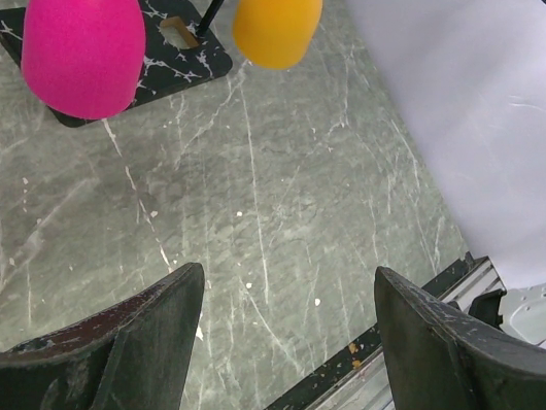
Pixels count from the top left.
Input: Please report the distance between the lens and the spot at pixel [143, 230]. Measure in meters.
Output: 0.454 m.
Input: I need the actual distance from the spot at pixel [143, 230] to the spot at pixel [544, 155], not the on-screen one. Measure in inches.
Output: 27.3 in.
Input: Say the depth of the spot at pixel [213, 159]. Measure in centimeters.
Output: 54.2 cm.
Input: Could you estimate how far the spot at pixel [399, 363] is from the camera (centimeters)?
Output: 11.6 cm.
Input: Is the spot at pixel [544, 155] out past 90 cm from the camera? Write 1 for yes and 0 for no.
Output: 0
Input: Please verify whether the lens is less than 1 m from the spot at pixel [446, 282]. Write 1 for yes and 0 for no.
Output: 1
